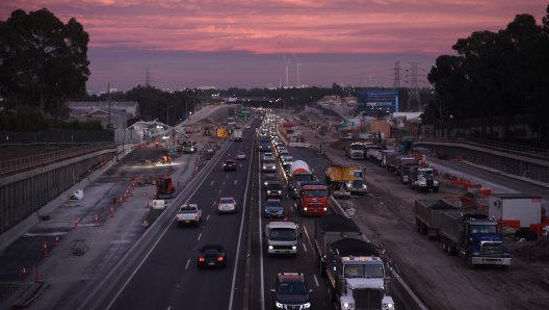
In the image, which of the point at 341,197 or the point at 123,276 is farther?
the point at 341,197

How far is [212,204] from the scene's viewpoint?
6196 cm

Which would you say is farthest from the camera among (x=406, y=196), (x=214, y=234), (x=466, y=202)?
(x=406, y=196)

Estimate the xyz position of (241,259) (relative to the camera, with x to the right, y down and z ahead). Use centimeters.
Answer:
(-180, 574, 3868)

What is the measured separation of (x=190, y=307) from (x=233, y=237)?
16751 millimetres

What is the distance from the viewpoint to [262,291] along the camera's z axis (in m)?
31.4

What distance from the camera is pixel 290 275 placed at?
27.6 m

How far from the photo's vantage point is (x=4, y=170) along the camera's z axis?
55.0m

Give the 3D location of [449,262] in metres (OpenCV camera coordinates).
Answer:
(9.61, 5.91, 38.89)

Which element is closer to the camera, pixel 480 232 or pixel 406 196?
pixel 480 232

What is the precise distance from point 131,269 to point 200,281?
4.94m

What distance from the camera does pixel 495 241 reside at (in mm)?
36452

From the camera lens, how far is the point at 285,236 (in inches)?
1512

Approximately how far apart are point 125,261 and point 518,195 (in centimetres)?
2674

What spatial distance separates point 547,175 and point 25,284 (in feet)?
189

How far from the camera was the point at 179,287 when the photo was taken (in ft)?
106

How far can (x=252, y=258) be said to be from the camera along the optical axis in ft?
127

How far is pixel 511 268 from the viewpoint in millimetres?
37492

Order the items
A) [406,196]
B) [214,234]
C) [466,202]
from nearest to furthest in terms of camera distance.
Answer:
[214,234] → [466,202] → [406,196]

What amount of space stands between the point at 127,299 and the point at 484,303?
1537cm

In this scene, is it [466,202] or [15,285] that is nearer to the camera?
[15,285]

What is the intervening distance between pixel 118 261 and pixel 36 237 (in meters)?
14.6

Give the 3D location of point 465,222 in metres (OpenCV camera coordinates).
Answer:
(10.12, 3.56, 37.65)
